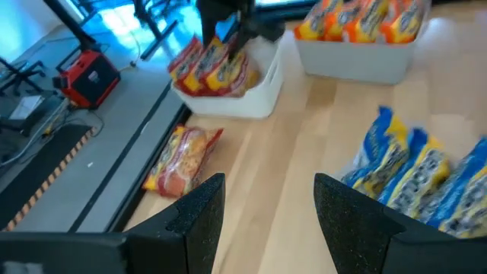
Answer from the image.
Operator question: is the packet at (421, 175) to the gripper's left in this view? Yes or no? No
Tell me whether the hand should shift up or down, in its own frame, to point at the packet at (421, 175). down
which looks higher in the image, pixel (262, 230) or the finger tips The finger tips
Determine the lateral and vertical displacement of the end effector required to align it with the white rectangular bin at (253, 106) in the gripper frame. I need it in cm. 0.2 right; 3.9 down
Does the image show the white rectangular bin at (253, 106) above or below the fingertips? Above
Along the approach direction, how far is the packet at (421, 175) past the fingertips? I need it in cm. 10.9
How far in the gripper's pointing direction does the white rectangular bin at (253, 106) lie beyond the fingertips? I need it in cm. 33.4
